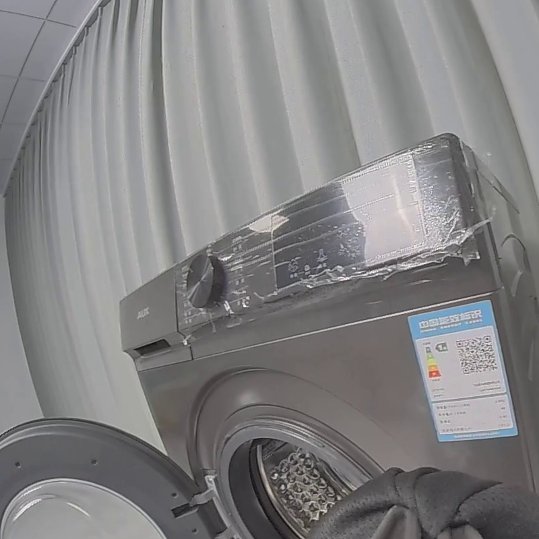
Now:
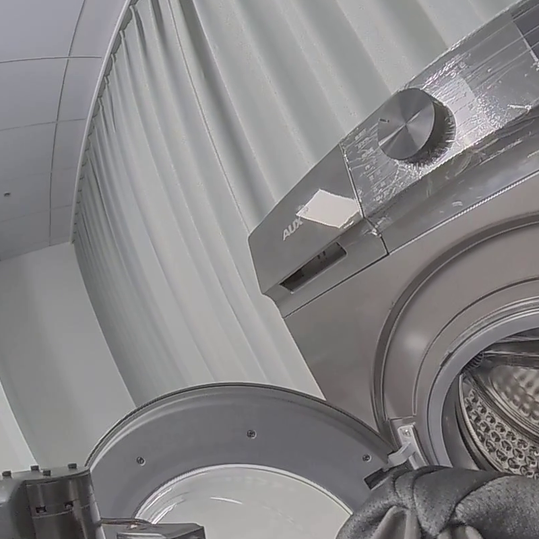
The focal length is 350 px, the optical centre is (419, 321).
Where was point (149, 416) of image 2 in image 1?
[26, 433]
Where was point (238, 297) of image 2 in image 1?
hidden
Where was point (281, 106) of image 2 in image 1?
[206, 146]
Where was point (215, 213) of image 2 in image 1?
[133, 224]
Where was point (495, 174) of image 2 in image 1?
[247, 334]
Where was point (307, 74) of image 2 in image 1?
[235, 121]
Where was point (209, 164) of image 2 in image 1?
[137, 176]
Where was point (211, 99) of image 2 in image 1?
[152, 114]
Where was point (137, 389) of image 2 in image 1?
[38, 375]
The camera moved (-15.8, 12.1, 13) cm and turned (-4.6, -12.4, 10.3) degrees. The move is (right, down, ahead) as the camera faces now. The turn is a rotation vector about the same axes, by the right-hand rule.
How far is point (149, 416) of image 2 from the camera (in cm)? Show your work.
In image 1: (26, 433)
Lens distortion: too large to triangulate
Estimated depth ≈ 30.7 cm
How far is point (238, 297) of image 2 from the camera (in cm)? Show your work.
In image 1: hidden, so can't triangulate
Estimated depth ≈ 135.0 cm
